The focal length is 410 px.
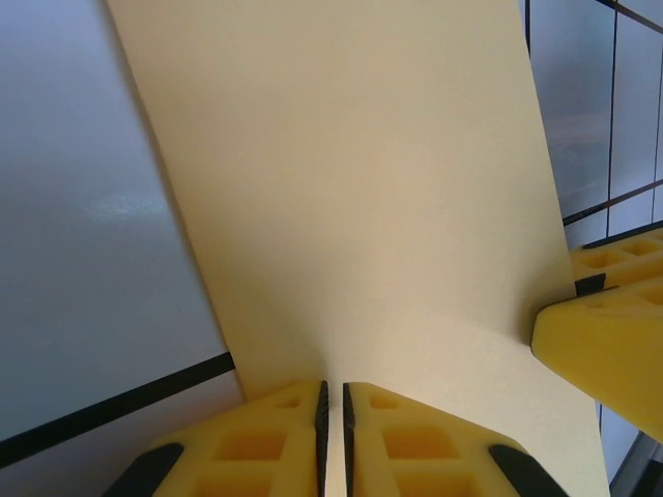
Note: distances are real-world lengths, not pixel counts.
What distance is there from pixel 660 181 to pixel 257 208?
342mm

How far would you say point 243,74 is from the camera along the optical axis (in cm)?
7.6

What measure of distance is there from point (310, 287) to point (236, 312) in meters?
0.018

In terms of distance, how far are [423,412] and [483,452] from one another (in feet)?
0.047

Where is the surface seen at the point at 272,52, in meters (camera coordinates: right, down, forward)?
(-0.011, -0.038, 0.079)

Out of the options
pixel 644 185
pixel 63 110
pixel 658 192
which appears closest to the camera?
pixel 63 110

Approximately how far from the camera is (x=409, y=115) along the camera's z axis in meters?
0.103

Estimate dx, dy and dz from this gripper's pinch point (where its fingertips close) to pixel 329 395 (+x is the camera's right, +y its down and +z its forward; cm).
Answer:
(-0.1, 0.0, 0.4)

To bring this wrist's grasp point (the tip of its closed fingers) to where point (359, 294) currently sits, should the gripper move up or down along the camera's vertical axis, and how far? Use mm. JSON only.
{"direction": "up", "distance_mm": 24}

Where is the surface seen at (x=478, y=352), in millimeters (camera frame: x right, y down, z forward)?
(45, 31, 124)

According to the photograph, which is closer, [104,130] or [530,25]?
[104,130]

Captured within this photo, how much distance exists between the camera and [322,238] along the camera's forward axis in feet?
0.299

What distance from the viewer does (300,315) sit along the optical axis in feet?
0.295

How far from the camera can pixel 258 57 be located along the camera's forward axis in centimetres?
7.7

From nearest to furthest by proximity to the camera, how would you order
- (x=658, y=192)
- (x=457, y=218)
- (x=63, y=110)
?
1. (x=63, y=110)
2. (x=457, y=218)
3. (x=658, y=192)

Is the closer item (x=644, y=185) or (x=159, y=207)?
(x=159, y=207)

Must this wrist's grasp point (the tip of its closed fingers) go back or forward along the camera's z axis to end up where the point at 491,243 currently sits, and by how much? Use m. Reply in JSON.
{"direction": "forward", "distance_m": 0.031}

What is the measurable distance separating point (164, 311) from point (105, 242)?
1.5 cm

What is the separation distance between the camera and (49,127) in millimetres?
59

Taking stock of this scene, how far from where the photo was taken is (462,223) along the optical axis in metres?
0.117

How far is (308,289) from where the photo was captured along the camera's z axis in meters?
0.090

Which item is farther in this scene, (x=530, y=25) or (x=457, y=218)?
(x=530, y=25)

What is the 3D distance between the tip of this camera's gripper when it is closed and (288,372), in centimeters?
1.4

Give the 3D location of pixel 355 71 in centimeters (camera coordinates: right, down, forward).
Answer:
(0.6, -4.0, 9.2)

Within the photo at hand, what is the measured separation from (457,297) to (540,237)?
0.037m

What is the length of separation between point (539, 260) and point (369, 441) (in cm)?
9.3

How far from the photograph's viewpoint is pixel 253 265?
82mm
